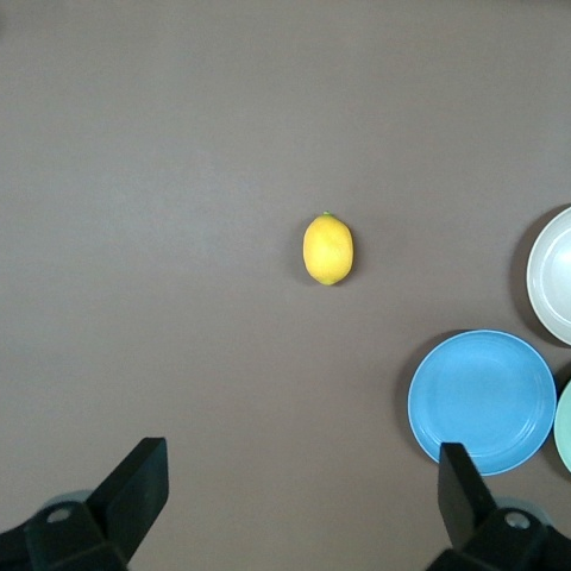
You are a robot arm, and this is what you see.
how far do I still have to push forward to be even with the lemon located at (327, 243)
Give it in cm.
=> Roughly 40.6 cm ahead of the tips.
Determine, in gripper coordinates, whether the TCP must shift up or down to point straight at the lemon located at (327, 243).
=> It's up.
